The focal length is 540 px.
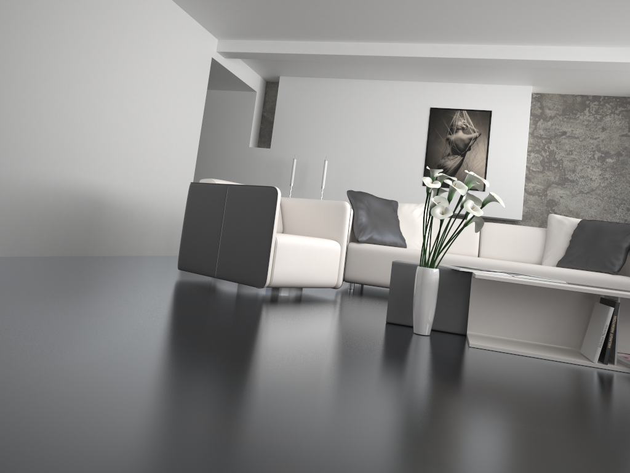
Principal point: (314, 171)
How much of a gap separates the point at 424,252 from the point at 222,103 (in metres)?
5.58

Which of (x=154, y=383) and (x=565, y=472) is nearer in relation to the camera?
(x=565, y=472)

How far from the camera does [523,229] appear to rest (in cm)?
472

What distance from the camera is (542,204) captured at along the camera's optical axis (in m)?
6.60

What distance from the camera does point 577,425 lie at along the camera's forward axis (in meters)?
1.39

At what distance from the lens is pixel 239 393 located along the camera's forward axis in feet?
4.28

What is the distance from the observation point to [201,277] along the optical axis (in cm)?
389

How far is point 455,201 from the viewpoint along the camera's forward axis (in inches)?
260

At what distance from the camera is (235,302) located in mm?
2858

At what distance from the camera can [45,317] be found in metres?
1.89

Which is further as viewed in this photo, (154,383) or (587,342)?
(587,342)

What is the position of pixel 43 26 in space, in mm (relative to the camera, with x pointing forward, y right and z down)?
(3804, -1908, -1015)

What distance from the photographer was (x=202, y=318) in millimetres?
2247

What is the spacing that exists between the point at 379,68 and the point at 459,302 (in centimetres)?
434

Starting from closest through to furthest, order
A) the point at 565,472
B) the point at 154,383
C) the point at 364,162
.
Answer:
the point at 565,472
the point at 154,383
the point at 364,162

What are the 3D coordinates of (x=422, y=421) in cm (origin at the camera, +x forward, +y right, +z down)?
(127, 25, 58)

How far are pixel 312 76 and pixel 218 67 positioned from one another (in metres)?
1.35

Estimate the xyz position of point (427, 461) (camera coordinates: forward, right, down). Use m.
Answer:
(1.03, 0.21, 0.55)

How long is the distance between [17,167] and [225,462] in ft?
11.1

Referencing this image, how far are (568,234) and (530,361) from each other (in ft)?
8.67

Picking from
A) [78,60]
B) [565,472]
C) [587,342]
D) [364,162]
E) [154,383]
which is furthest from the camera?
[364,162]

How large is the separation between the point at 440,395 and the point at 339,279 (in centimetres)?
222

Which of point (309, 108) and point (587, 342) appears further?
point (309, 108)
